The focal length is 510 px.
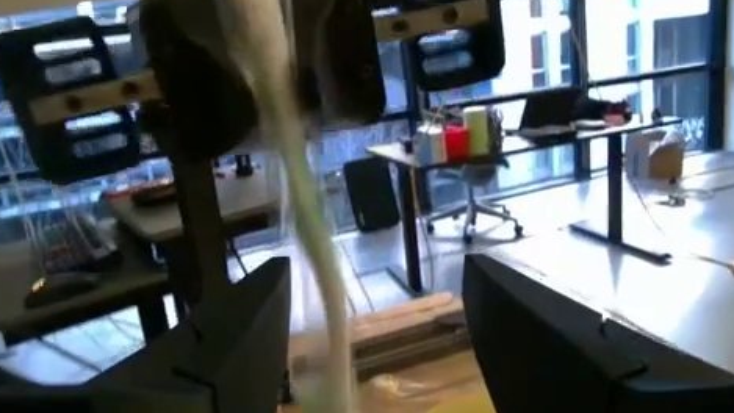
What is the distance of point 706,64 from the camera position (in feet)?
16.228

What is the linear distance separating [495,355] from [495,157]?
247.0cm

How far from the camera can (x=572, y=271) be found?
9.758 ft

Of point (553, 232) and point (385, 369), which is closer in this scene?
point (385, 369)

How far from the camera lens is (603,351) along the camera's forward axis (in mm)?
67

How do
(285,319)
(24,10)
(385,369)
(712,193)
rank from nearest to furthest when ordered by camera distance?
(285,319), (385,369), (24,10), (712,193)

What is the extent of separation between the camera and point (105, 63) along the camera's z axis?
0.595 ft

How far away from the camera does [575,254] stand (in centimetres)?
318.6

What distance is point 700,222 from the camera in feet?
11.123

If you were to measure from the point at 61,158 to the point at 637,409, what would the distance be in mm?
197

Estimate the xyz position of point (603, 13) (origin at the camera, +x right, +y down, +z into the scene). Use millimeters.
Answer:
(2033, -1670, 4411)

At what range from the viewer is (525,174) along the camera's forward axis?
4.191m

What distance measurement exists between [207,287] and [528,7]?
13.744ft

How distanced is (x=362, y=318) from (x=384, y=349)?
0.103 m

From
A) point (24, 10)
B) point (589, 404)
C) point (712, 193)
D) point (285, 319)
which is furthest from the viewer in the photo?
point (712, 193)

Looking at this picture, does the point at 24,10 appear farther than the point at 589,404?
Yes

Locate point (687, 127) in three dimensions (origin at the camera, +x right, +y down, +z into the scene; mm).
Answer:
(3084, -766, 5015)

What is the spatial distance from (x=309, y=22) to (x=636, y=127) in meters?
2.972

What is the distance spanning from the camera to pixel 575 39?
170.98 inches

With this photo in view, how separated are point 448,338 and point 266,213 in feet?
1.776

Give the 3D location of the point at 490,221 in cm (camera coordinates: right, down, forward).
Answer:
(92.7, 10.9, 390.2)

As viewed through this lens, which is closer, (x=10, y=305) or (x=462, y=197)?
(x=10, y=305)

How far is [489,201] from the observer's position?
4.040 metres
